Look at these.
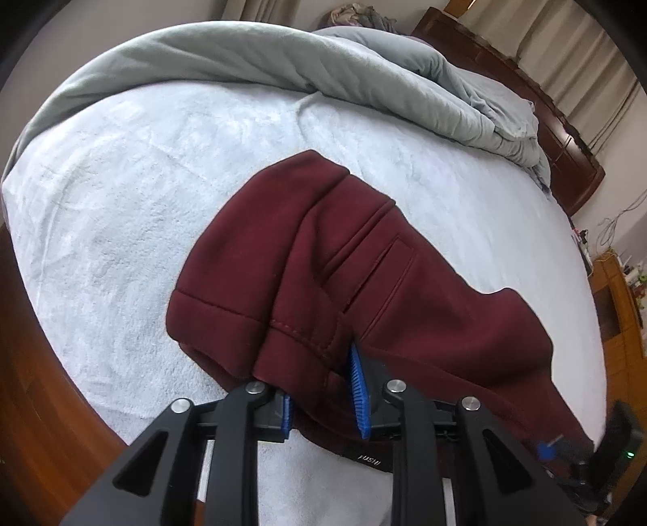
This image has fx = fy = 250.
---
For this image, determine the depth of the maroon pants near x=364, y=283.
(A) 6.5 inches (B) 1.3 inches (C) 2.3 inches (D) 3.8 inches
A

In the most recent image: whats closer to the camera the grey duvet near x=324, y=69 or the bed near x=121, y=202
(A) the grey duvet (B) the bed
B

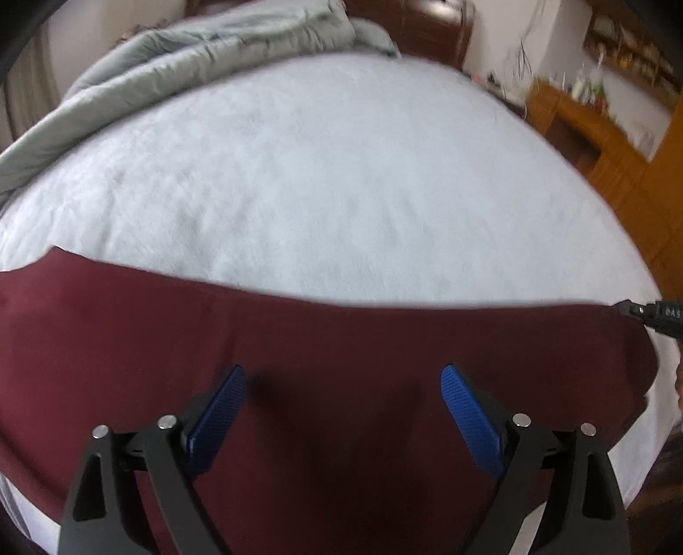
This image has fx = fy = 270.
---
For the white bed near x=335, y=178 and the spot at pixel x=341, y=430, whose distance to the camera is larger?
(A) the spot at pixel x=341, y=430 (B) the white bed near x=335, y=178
B

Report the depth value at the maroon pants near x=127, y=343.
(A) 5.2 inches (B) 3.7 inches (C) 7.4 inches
A

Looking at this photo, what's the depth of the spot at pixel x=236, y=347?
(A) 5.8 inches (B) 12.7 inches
A

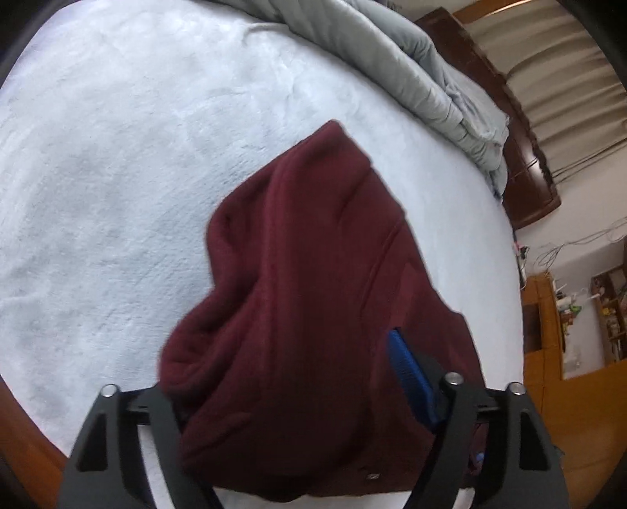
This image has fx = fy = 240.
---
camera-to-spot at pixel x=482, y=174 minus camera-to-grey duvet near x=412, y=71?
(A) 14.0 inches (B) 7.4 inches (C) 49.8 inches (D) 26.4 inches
D

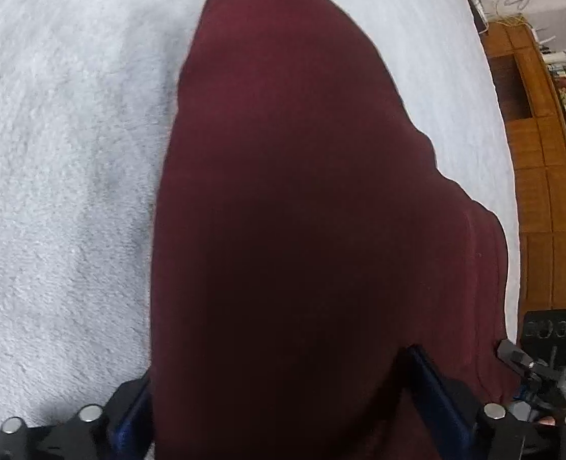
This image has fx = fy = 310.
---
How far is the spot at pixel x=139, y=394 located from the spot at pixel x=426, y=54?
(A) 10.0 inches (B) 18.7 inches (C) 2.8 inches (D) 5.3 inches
B

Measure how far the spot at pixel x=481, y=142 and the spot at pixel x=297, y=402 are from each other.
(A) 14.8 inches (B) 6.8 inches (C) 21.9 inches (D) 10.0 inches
C

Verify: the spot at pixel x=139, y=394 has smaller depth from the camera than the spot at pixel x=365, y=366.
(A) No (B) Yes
B

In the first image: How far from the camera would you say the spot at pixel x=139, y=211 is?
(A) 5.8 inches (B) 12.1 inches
A

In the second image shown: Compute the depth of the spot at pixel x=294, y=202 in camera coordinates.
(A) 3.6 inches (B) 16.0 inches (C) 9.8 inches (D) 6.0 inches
C

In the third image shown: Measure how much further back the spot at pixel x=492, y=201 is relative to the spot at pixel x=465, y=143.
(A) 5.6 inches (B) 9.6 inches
B

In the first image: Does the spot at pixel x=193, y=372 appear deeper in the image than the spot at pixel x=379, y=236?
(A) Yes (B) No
B

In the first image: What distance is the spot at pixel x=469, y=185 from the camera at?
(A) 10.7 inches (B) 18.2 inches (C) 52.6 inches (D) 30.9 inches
B

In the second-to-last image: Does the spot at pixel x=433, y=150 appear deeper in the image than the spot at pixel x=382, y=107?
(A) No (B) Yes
B

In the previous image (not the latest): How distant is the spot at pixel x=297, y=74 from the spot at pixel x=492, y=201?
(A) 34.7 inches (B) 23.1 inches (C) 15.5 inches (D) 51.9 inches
D

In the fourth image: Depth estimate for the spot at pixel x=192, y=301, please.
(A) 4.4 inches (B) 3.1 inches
B

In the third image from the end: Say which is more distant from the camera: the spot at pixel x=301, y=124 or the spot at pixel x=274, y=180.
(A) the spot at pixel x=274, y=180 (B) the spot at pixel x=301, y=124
B

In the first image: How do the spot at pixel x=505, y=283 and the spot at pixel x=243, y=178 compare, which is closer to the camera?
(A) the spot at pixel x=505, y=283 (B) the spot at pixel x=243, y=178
B

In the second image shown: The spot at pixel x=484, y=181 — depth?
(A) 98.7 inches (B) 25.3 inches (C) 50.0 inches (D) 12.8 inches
D

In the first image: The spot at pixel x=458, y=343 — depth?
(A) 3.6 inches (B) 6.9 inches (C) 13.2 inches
B

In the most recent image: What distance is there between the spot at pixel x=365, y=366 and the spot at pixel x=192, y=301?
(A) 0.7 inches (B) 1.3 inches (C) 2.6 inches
C

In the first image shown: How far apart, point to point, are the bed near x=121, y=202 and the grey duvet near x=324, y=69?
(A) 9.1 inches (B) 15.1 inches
B

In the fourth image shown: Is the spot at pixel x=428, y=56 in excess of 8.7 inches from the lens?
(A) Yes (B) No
A

